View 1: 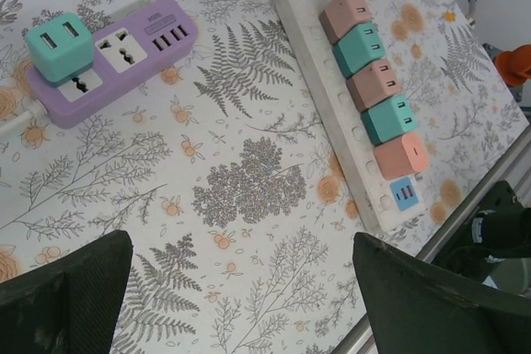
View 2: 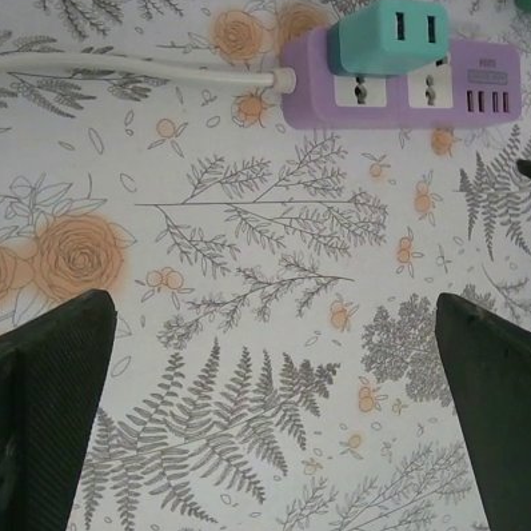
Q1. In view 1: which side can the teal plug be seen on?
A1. left

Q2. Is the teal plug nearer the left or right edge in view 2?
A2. right

